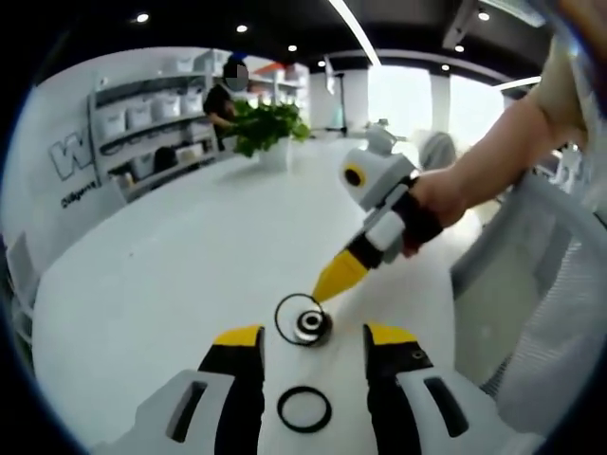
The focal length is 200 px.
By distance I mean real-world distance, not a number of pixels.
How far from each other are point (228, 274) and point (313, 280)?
127 millimetres

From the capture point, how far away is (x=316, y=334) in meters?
0.175

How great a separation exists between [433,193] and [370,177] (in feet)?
0.238

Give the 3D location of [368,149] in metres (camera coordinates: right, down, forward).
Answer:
(0.064, -0.094, 0.204)

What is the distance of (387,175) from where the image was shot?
7.37 inches

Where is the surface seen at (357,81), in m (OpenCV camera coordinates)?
(1.165, -3.840, 3.955)

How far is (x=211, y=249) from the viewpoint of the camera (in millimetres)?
335

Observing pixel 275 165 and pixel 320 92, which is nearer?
pixel 275 165

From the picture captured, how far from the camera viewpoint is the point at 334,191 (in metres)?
0.527

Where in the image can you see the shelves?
(143,122)

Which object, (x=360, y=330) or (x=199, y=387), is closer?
(x=199, y=387)

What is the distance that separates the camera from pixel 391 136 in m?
0.190

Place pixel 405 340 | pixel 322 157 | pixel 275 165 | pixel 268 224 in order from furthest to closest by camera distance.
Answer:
pixel 322 157 > pixel 275 165 > pixel 268 224 > pixel 405 340

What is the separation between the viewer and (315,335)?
174 millimetres

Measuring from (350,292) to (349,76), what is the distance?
5609mm

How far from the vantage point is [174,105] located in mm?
1435

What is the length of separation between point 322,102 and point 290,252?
204.35 inches

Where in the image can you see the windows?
(408, 96)

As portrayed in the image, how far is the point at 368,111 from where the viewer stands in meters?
4.245
